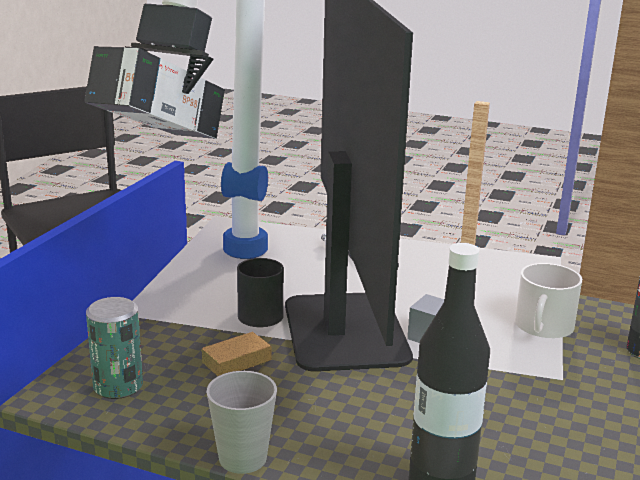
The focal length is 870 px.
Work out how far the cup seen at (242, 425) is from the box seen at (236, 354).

0.24 m

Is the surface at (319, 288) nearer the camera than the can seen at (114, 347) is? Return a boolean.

false

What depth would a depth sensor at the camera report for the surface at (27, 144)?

2.98 m

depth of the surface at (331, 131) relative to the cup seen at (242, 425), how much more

0.40 m

